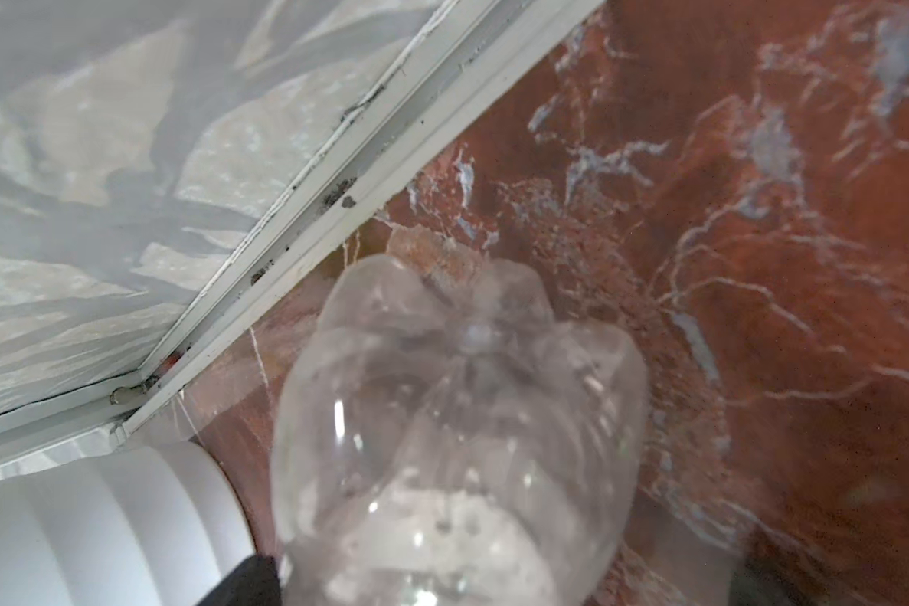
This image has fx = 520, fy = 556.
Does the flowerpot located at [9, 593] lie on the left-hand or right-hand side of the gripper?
Left.

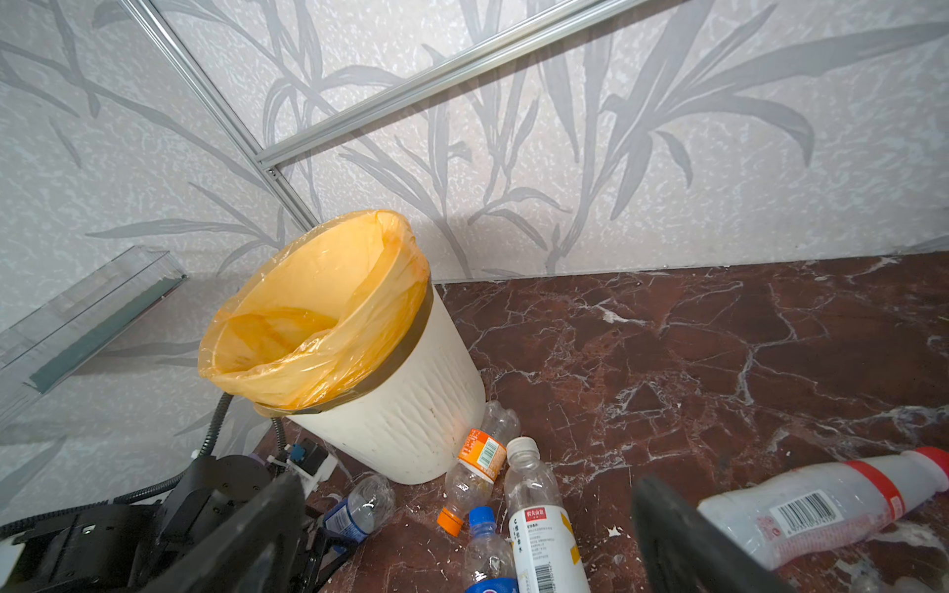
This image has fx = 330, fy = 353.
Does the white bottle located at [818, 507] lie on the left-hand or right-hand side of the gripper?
Right.

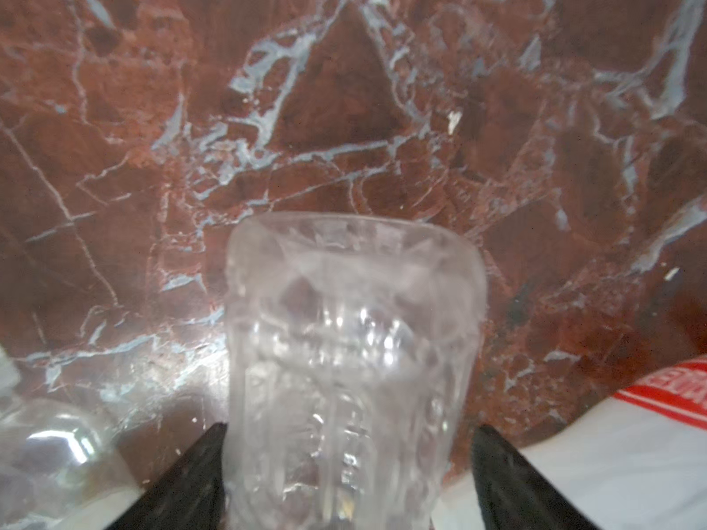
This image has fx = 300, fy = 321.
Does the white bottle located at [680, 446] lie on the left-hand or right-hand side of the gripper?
Right.

